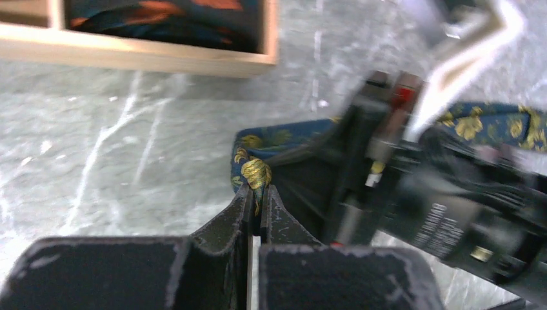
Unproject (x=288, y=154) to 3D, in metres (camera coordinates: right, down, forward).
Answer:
(0.010, -0.002, 0.171)

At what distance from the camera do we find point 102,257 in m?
0.03

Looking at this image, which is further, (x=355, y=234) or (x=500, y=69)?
(x=500, y=69)

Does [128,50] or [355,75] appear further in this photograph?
[355,75]

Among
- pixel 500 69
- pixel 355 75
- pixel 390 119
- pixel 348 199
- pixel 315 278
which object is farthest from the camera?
pixel 500 69

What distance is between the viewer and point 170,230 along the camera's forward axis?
0.673 ft

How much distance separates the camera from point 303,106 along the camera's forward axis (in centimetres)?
24.1

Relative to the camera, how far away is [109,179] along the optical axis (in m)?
0.19

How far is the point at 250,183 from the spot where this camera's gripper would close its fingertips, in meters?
0.02

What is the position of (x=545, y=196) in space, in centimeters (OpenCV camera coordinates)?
(11.2, 1.6, 11.3)

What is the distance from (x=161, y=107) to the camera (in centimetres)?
19.6

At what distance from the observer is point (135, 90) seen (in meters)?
0.19

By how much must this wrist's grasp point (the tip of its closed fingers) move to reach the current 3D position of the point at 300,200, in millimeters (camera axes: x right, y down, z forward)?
(23, 9, 19)

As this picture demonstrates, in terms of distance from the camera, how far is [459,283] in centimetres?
35.0

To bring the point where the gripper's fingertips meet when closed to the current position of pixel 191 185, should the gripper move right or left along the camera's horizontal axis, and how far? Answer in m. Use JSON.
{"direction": "left", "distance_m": 0.055}

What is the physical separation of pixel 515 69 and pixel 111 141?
0.47 meters

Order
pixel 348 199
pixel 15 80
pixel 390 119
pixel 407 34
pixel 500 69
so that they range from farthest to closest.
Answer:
pixel 500 69
pixel 407 34
pixel 15 80
pixel 348 199
pixel 390 119

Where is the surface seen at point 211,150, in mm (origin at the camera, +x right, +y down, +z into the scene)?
(-47, -5, 212)

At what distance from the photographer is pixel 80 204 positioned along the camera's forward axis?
0.18 m

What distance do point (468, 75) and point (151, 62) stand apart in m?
0.16

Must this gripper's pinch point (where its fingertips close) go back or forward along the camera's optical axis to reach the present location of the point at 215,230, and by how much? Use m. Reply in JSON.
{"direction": "back", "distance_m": 0.065}

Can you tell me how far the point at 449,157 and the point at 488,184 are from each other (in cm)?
1.8

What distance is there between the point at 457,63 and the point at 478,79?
302 mm

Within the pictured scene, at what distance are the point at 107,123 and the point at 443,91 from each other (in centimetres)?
19.1

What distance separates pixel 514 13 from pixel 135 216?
8.80 inches

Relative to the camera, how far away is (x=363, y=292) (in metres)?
0.03

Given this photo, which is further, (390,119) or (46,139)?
(46,139)
